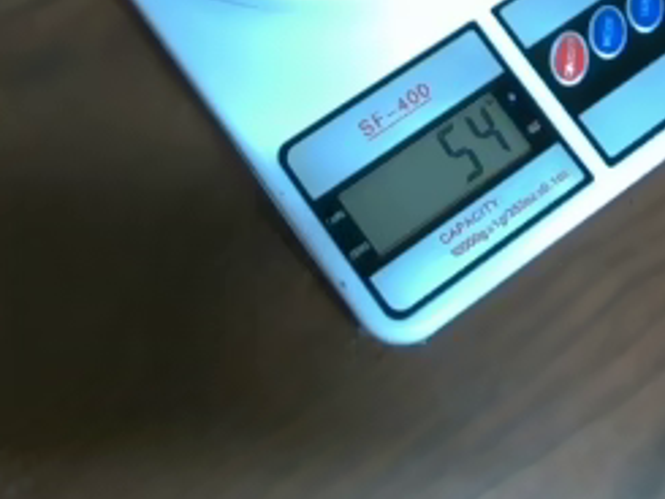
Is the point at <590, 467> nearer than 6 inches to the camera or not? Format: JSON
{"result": false}

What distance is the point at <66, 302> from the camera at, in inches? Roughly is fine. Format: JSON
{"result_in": 10}

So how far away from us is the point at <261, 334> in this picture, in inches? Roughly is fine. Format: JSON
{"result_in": 10}

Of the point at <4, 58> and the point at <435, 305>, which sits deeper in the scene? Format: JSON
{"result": "point at <4, 58>"}

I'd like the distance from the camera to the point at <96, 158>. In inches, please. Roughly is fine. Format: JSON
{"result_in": 10}

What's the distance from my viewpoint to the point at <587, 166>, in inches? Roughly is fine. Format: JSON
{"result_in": 9}

